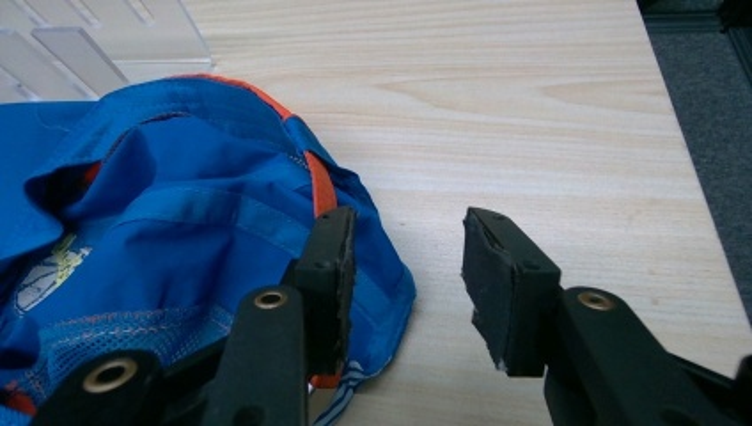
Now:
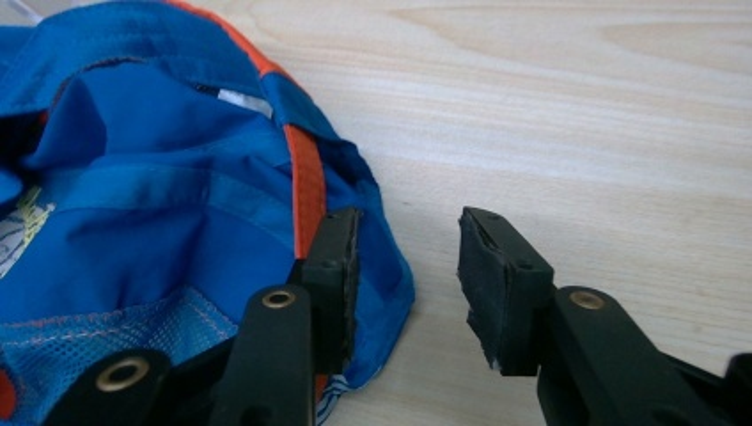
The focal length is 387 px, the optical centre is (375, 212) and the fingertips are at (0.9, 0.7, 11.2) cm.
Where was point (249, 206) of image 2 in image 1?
[270, 227]
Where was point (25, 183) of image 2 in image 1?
[65, 229]
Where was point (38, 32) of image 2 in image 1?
[99, 104]
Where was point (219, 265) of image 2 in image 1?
[243, 279]
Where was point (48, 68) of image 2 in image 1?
[105, 129]
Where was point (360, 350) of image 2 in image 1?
[372, 343]
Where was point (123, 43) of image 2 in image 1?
[168, 107]
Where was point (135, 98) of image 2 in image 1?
[181, 141]
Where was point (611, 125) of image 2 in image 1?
[558, 153]
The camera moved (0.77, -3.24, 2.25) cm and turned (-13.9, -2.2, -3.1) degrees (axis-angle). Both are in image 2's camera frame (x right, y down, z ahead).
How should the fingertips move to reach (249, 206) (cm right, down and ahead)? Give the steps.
Same point in image 1: (270, 227)
Lens distortion: small
Without the rotation = (270, 227) rotated by (13.9, 2.2, 3.1) degrees = (286, 127)
Disparity in y = 127 − 206 = -79 px
Pixels from centre = 127 − 212 = -85 px
Depth = (focal length × move down − pixels from centre × move ahead) / disparity = (387 × (-3.24) − (-85) × 2.25) / (-79) = (-1253.88 − (-191.25)) / (-79) = -1062.63 / (-79) = 13.5 cm
Right of the camera = (x − centre x) × depth / focal length = (249 − 375) × 13.5 / 387 = -4.4 cm
Down from the camera = (y − centre y) × depth / focal length = (206 − 212) × 13.5 / 387 = -0.2 cm
From the fingertips = (right, down, depth) − fingertips = (-4.4, -0.2, 13.5) − (0.9, 0.7, 11.2) = (-5.3, -0.9, 2.3) cm
Is that point where the fingertips would close? no
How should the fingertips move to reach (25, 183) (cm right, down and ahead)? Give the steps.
Same point in image 1: (65, 229)
Lens distortion: small
Without the rotation = (65, 229) rotated by (13.9, 2.2, 3.1) degrees = (84, 118)
Disparity in y = 118 − 183 = -65 px
Pixels from centre = 118 − 212 = -94 px
Depth = (focal length × move down − pixels from centre × move ahead) / disparity = (387 × (-3.24) − (-94) × 2.25) / (-65) = (-1253.88 − (-211.5)) / (-65) = -1042.38 / (-65) = 16.0 cm
Right of the camera = (x − centre x) × depth / focal length = (25 − 375) × 16.0 / 387 = -14.5 cm
Down from the camera = (y − centre y) × depth / focal length = (183 − 212) × 16.0 / 387 = -1.2 cm
From the fingertips = (right, down, depth) − fingertips = (-14.5, -1.2, 16.0) − (0.9, 0.7, 11.2) = (-15.4, -1.9, 4.8) cm
Is that point where the fingertips would close? no
